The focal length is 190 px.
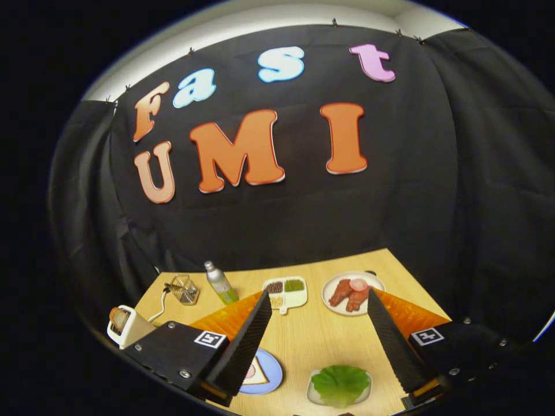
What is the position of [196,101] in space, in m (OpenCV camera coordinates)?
(-0.391, -0.531, 0.656)

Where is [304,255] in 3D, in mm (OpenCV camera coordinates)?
(114, 240, 813)

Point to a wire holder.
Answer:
[183, 289]

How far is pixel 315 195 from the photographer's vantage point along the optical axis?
716mm

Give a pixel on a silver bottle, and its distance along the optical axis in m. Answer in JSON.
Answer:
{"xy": [219, 282], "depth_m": 0.561}

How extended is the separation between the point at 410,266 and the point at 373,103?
37.42 inches

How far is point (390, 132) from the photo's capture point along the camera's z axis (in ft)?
1.944

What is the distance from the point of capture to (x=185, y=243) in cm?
91.2

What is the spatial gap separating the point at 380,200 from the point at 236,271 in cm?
72.9

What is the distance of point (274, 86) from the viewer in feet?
1.959

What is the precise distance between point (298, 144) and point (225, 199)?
0.384m

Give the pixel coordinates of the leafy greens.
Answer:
(341, 382)

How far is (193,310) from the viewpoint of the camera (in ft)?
1.863

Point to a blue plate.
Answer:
(272, 376)

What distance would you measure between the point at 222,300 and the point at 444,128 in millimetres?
1237

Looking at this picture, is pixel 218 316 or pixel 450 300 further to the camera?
pixel 450 300

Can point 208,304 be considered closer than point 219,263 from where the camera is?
Yes

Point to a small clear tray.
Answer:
(311, 393)

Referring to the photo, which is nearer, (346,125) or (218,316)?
(218,316)

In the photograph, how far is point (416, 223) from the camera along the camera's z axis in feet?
2.297

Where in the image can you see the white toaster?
(129, 327)

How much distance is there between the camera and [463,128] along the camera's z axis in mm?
472

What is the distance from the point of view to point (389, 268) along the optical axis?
57.8 cm
